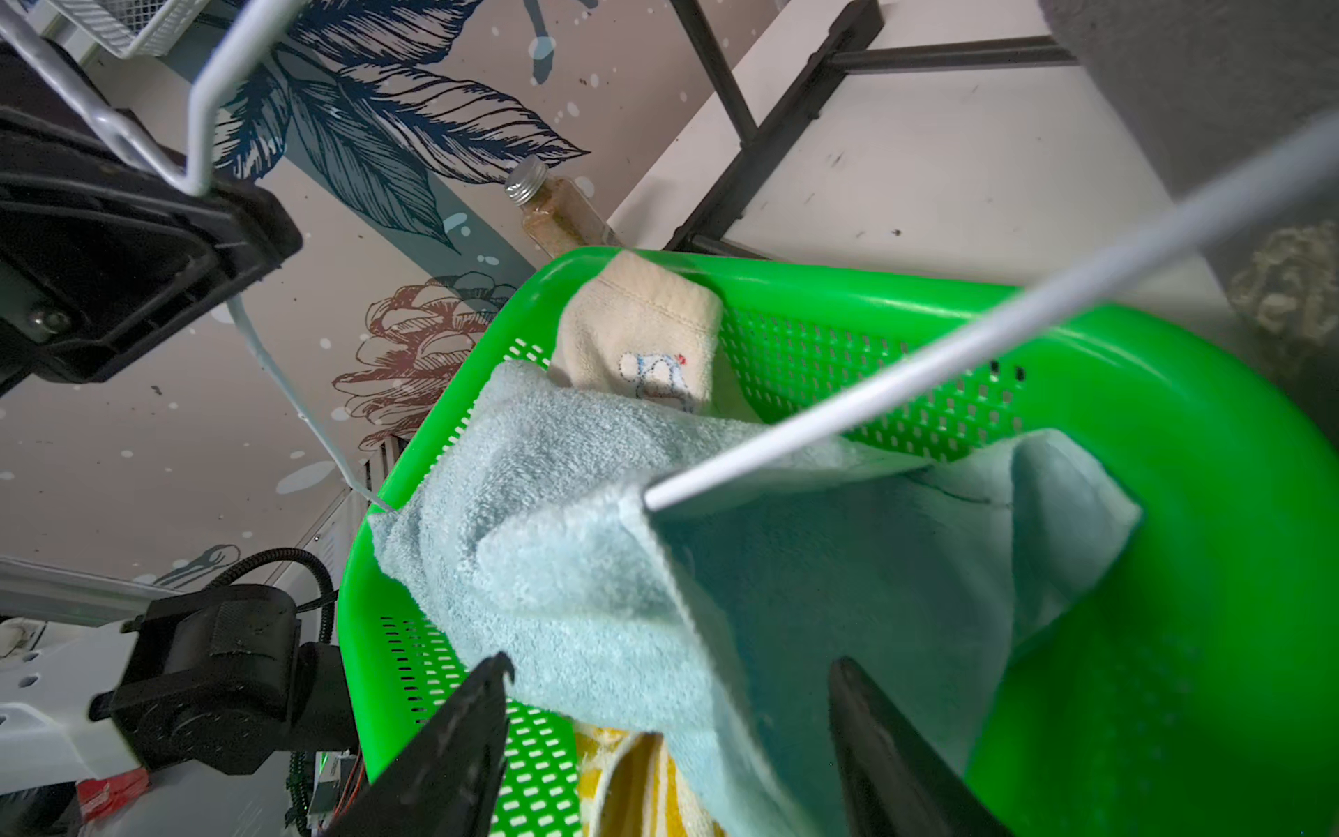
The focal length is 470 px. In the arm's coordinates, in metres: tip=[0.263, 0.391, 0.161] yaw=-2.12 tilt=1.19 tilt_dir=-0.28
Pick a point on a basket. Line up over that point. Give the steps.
Basket: at (1164, 725)
Going straight down, the gripper lands at: (855, 737)
Gap right in the picture ~ 0.086 m
Gap up in the picture ~ -0.004 m
Picture right, in the arm's axes = (cos(yaw), sin(yaw)) = (cos(-2.12), sin(-2.12)) = (-0.522, -0.853)
Picture up, in the arm's axes = (-sin(yaw), cos(yaw)) = (0.853, -0.522)
Move = gap right * picture right + gap up * picture up = 0.086 * (-0.522, -0.853) + (-0.004) * (0.853, -0.522) = (-0.048, -0.071) m
New position = tip + move = (0.263, 0.391) + (-0.048, -0.071) = (0.215, 0.320) m
Length of the move = sqrt((-0.048)**2 + (-0.071)**2) = 0.086 m
Lined up before the move (within 0.02 m)? 0.086 >= 0.02, so no
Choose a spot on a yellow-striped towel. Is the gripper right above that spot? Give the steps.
Yellow-striped towel: at (639, 800)
Going straight down, the gripper lands at: (855, 737)
Gap right in the picture ~ -0.075 m
Gap up in the picture ~ -0.020 m
Picture right, in the arm's axes = (cos(yaw), sin(yaw)) = (cos(-2.12), sin(-2.12)) = (-0.522, -0.853)
Picture up, in the arm's axes = (-sin(yaw), cos(yaw)) = (0.853, -0.522)
Move = gap right * picture right + gap up * picture up = -0.075 * (-0.522, -0.853) + (-0.020) * (0.853, -0.522) = (0.022, 0.074) m
New position = tip + move = (0.263, 0.391) + (0.022, 0.074) = (0.285, 0.465) m
Length of the move = sqrt(0.022**2 + 0.074**2) = 0.077 m
Lined up (within 0.02 m)? 0.077 >= 0.02, so no
